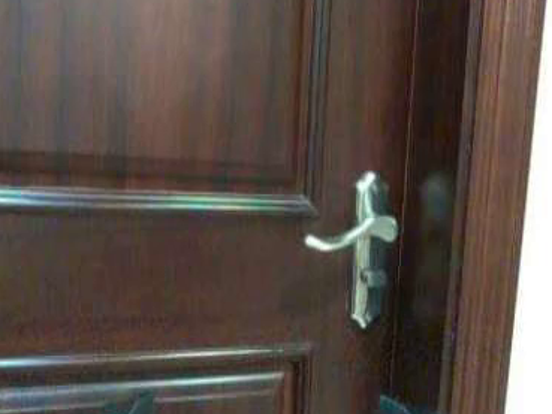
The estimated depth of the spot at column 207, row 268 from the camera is 54.3 centimeters.
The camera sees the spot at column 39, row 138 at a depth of 48.4 centimeters.
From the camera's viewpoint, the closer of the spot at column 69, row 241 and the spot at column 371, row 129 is the spot at column 69, row 241.
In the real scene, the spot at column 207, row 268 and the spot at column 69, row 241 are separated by 14.9 centimeters, point to point.
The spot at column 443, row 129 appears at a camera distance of 55.4 centimeters.
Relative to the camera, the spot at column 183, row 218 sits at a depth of 53.3 centimeters.
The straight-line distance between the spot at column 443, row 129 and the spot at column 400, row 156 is 6.4 centimeters.
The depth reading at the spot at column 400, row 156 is 60.5 centimeters.
